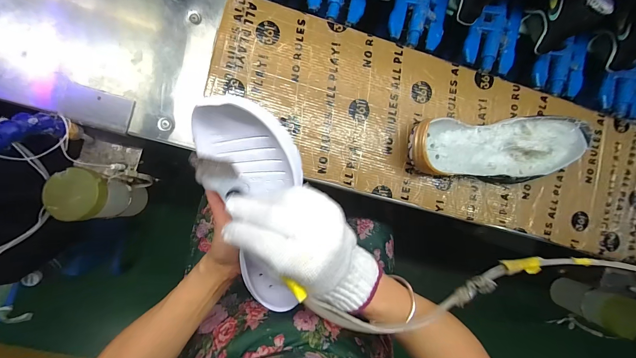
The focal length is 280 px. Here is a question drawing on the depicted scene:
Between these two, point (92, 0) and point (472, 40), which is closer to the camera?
point (92, 0)

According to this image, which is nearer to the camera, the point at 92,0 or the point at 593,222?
the point at 92,0

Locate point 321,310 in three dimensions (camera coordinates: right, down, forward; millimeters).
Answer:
(3, 108, 232)

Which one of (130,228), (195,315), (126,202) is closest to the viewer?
(195,315)

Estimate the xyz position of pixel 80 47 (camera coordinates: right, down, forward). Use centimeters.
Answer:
(-31.5, -17.5, 37.3)

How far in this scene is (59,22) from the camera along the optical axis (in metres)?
0.369

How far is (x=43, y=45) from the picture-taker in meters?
0.369

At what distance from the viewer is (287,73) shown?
1.335 feet

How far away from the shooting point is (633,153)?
48.3 cm

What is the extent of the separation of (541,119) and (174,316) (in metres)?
0.561

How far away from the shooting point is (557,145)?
408 mm

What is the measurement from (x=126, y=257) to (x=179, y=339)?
0.837m

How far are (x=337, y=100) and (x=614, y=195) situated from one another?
502 millimetres

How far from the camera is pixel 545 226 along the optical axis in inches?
18.36

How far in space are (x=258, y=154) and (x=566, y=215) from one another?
0.517 meters

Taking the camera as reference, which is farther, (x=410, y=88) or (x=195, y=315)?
(x=410, y=88)

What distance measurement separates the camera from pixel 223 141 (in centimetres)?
28.3

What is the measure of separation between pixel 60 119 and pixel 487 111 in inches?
23.79

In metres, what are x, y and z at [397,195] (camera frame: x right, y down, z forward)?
(0.123, 0.025, 0.434)

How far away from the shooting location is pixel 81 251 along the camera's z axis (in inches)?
33.83

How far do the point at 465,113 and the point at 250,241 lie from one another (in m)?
0.390

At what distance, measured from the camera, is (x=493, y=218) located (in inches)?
17.99

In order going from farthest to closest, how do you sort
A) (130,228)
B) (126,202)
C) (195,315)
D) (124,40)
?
(130,228) > (126,202) > (124,40) > (195,315)
